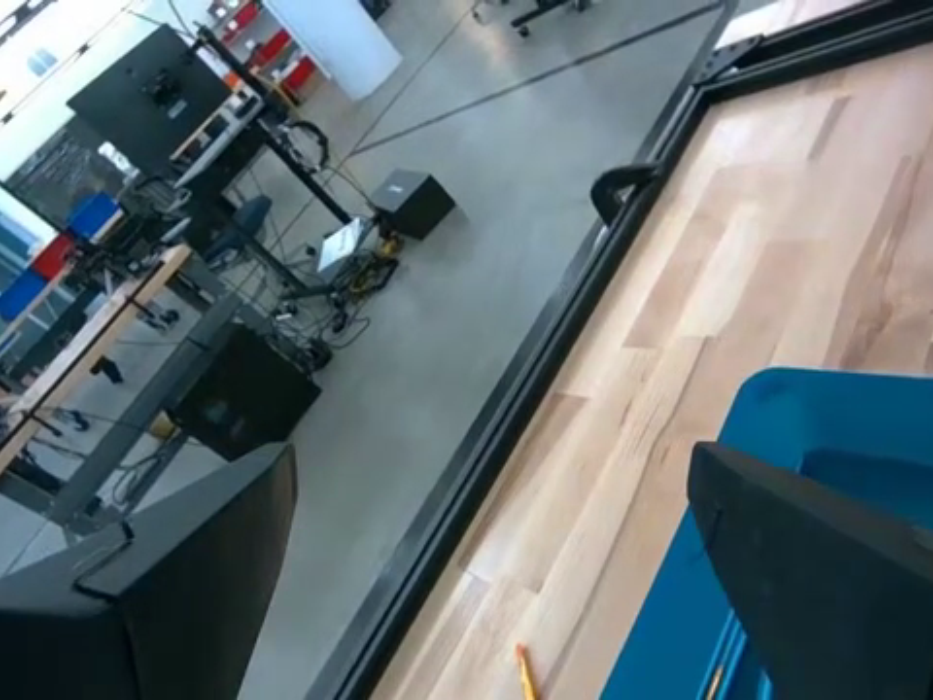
Along the gripper's pointing direction, the blue bin @ (930, 448) lies ahead of the fingertips by 192 mm.
To line the gripper up with the blue bin @ (930, 448), it needs to move 244 mm right.
